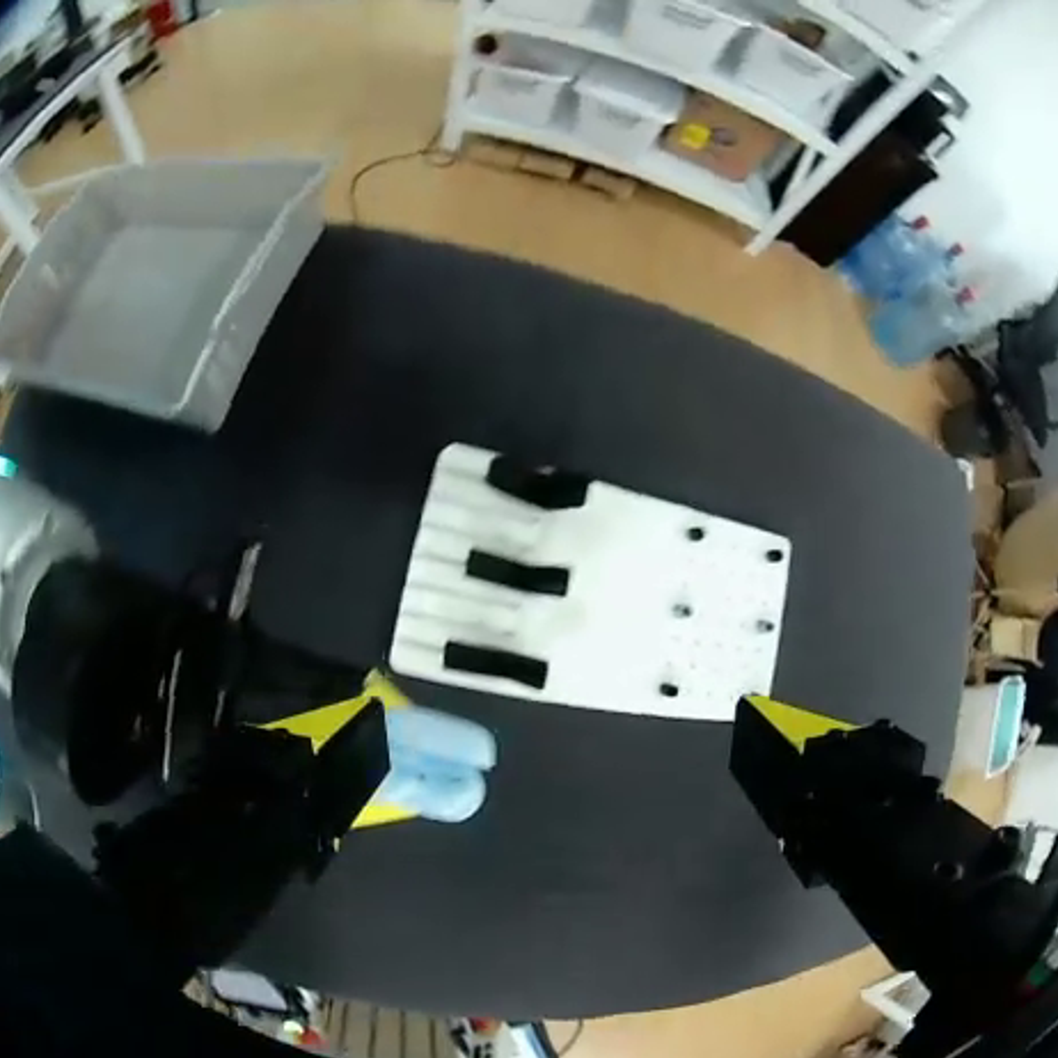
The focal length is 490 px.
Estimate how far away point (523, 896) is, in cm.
29.6
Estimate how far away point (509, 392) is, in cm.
35.8
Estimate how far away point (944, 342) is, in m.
1.362
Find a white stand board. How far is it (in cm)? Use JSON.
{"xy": [662, 628], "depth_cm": 35.3}
